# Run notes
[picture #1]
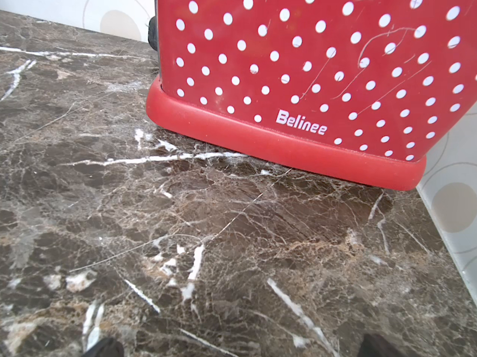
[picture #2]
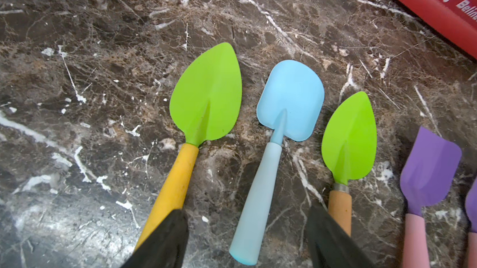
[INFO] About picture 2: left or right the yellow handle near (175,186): Left.
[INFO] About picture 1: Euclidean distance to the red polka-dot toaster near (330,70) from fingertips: 17.5 centimetres.
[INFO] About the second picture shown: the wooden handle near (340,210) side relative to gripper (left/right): Right.
